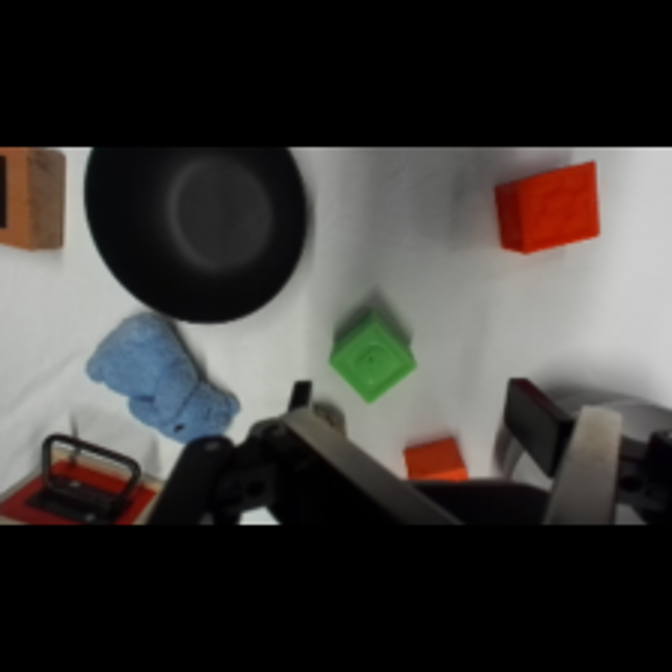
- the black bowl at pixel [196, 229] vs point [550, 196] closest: point [550, 196]
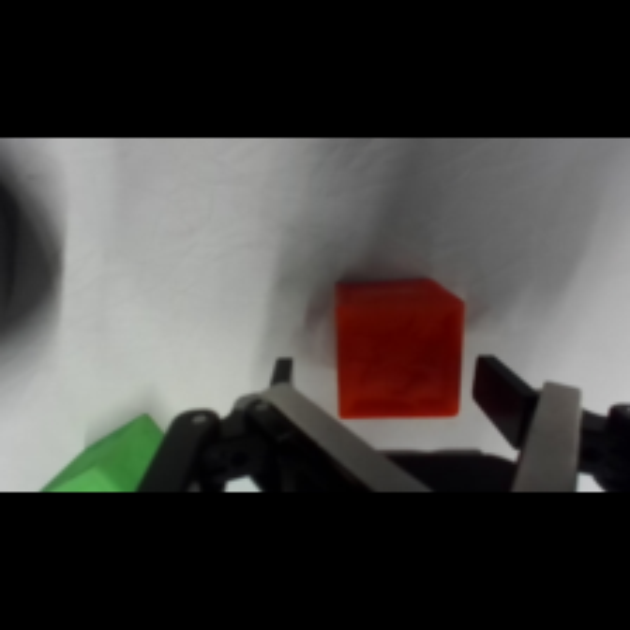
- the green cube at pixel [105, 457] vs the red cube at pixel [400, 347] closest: the red cube
